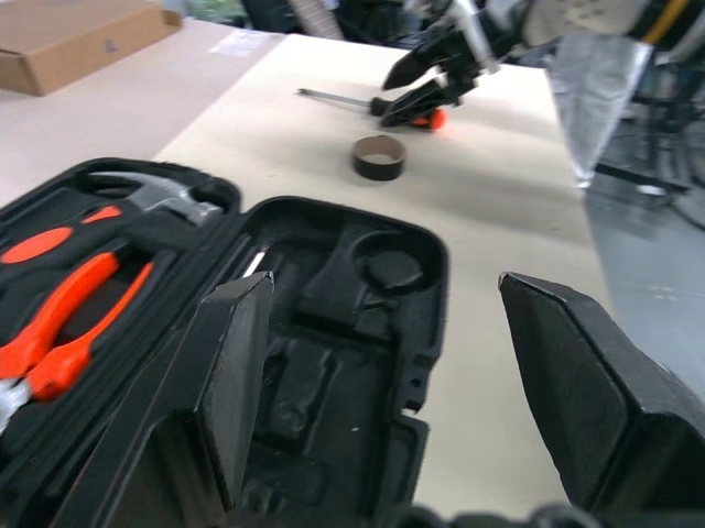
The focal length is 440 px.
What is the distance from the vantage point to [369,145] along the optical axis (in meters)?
0.415

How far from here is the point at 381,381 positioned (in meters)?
0.222

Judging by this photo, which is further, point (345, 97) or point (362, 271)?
point (345, 97)

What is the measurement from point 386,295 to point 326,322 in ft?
0.138

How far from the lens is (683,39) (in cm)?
30.4

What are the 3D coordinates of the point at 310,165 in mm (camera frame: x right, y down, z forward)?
(-37, -93, 399)

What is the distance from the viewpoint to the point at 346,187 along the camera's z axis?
1.233 feet

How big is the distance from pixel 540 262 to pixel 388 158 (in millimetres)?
170

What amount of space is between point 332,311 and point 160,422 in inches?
7.52

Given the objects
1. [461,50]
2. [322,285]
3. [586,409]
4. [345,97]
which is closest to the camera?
[586,409]

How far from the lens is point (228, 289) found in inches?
3.42

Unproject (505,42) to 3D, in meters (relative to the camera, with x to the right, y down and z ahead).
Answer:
(0.138, -0.200, 0.381)

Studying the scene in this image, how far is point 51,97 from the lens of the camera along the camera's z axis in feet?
1.553

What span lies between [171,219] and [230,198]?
4.4 cm

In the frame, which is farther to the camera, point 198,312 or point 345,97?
point 345,97

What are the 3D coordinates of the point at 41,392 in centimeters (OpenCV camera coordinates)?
(-14.0, 5.8, 19.4)

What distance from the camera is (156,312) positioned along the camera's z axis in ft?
0.744

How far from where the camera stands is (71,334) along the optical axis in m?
0.220

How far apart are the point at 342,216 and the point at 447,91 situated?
0.692ft

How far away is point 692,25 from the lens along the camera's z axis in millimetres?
297

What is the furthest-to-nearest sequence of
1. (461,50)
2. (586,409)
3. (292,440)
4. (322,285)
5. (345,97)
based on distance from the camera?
1. (345,97)
2. (461,50)
3. (322,285)
4. (292,440)
5. (586,409)

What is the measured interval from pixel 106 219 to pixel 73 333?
88 millimetres

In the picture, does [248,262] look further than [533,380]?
Yes
